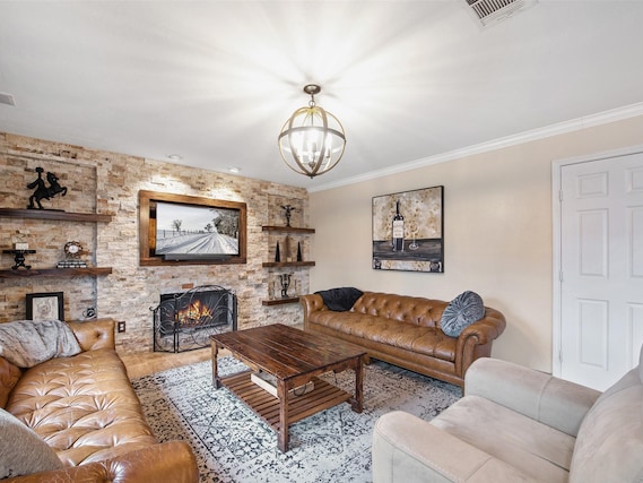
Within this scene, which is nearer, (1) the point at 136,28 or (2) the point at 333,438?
(1) the point at 136,28

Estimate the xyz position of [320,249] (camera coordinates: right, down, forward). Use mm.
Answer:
(-9, 153, 5865)

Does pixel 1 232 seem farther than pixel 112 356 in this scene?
Yes

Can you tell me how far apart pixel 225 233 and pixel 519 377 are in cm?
427

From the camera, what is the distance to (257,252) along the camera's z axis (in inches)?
207

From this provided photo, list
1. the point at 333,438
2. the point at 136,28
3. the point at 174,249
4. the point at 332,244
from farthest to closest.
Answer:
the point at 332,244 > the point at 174,249 > the point at 333,438 > the point at 136,28

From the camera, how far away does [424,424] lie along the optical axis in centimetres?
125

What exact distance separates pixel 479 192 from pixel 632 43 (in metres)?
1.92

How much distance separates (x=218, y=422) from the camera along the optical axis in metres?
2.41

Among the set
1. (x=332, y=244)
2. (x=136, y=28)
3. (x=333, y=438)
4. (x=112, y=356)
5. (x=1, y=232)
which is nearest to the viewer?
(x=136, y=28)

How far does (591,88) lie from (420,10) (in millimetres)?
1725

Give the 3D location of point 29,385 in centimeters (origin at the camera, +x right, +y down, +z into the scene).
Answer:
(-194, 96, 212)

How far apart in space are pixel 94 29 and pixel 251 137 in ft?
5.51

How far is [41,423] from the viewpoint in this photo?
1695 mm

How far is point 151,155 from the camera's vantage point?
4078mm

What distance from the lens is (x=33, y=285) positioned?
11.6 ft

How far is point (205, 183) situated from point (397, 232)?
299 cm

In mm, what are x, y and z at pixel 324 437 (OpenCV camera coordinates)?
(29, 1411, 2203)

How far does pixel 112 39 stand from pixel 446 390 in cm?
375

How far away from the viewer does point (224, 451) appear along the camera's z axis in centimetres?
206

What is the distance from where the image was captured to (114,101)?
2616 millimetres

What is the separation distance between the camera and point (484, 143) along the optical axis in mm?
3465
